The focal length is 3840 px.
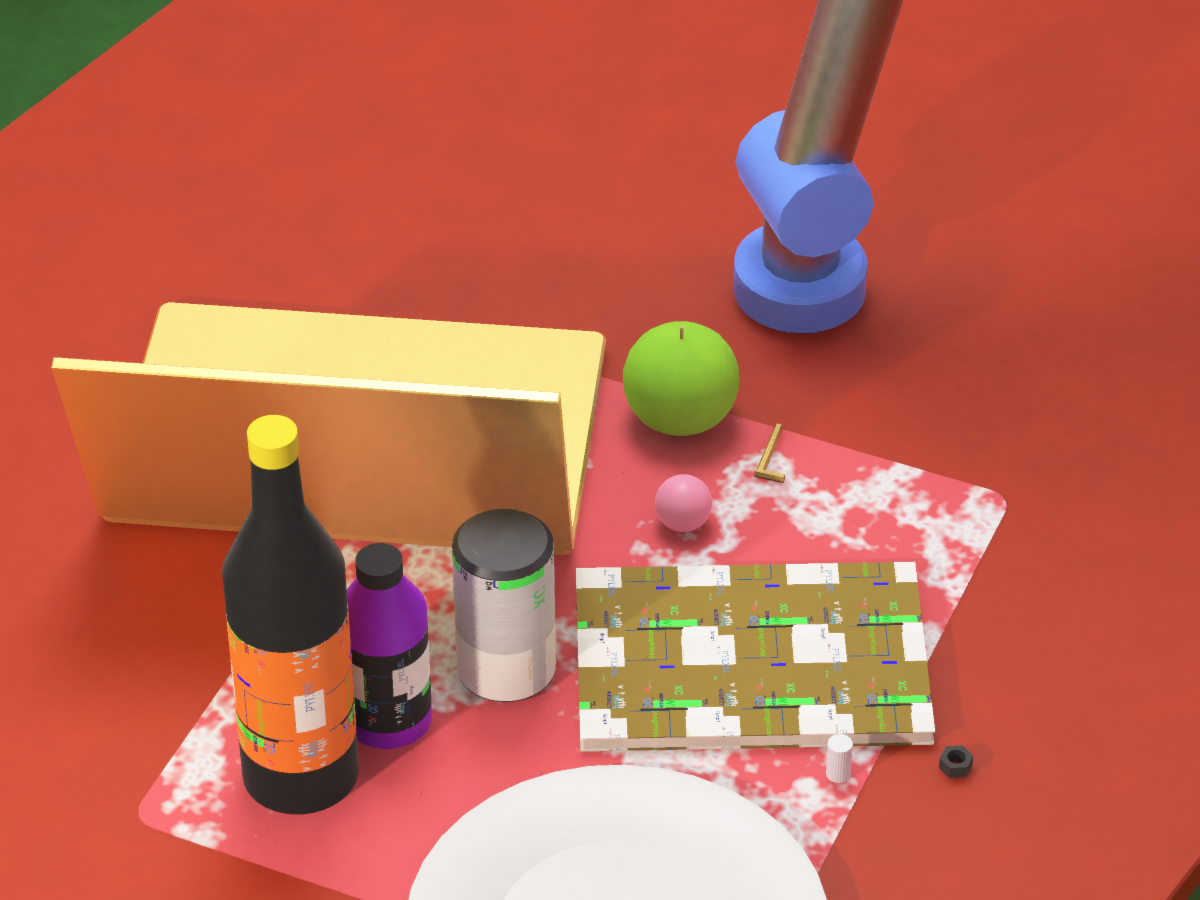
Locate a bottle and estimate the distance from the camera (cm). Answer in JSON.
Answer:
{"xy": [388, 651], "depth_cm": 245.5}

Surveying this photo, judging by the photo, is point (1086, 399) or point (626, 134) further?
point (626, 134)

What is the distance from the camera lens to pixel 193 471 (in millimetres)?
2595

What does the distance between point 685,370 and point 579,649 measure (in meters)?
0.235

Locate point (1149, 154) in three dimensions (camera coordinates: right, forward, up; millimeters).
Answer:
(425, 2970, 229)

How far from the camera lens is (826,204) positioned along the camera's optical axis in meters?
2.744

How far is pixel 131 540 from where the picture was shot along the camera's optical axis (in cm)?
266.2

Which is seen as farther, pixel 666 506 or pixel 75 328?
pixel 75 328

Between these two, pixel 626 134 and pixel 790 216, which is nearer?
pixel 790 216

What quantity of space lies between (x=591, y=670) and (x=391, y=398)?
0.762 feet

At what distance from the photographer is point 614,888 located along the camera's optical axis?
7.951ft

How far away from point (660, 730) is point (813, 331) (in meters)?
0.422

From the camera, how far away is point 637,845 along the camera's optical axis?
245.0 centimetres

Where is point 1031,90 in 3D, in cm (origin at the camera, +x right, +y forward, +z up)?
(34.0, 303.0, 28.4)

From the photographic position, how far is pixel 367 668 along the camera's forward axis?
2.467 meters

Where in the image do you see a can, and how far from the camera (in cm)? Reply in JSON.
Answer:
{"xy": [504, 604], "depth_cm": 247.9}

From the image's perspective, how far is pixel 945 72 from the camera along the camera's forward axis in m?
3.047

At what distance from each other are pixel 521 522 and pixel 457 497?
0.104m

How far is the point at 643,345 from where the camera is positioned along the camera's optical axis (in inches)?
106.46
